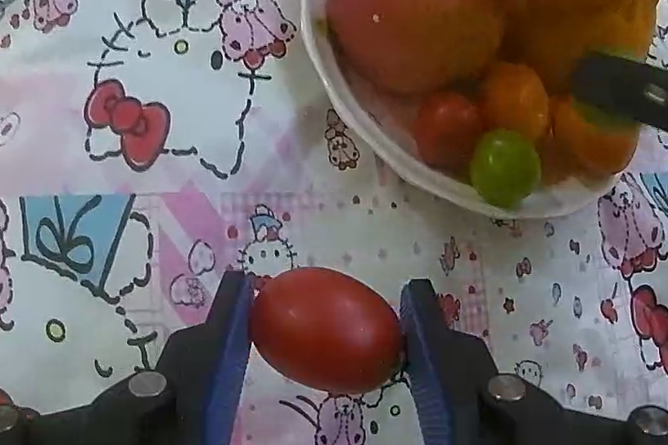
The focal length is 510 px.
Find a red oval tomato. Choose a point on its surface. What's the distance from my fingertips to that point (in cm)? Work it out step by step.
Where the fingertips would meet: at (323, 293), depth ≈ 13.1 cm
Red oval tomato: at (319, 326), depth ≈ 10.7 cm
Ahead = object depth − fingertip depth = 10.7 − 13.1 = -2.4 cm
Right of the fingertips ≈ -0.1 cm
Down from the fingertips ≈ 0.1 cm
Straight-line distance = √(ahead² + right² + down²) = √((-2.4)² + (-0.1)² + 0.1²) = 2.4 cm
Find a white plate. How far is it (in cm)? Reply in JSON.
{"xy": [373, 113], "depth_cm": 22.5}
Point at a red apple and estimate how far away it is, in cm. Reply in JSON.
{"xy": [414, 6], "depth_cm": 19.2}
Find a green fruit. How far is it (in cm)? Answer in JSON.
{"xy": [506, 164], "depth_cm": 19.8}
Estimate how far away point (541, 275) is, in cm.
22.6
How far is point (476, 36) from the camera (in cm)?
20.1
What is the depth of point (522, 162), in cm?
19.8
